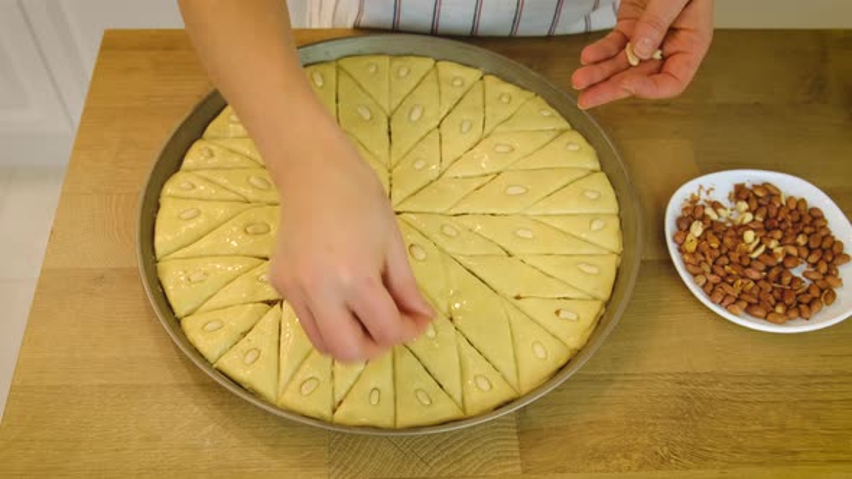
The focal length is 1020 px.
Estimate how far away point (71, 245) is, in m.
0.76
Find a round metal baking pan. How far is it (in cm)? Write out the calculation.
Location: (435, 52)
Edge pixels: (140, 221), (634, 195)
Size in pixels = sqrt((634 - 140)**2 + (221 - 195)**2) = 495 px
Actual size ~ 38.5 cm
Depth = focal length * actual size / size in pixels = 1020 * 38.5 / 495 = 79.3 cm
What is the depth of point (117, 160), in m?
0.81
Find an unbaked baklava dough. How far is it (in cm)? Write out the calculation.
Location: (454, 224)
Edge pixels: (159, 276), (618, 220)
Size in pixels = sqrt((618 - 159)**2 + (276 - 220)**2) = 462 px
Actual size ~ 34.5 cm
Depth = focal length * actual size / size in pixels = 1020 * 34.5 / 462 = 76.2 cm
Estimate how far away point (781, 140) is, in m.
0.85
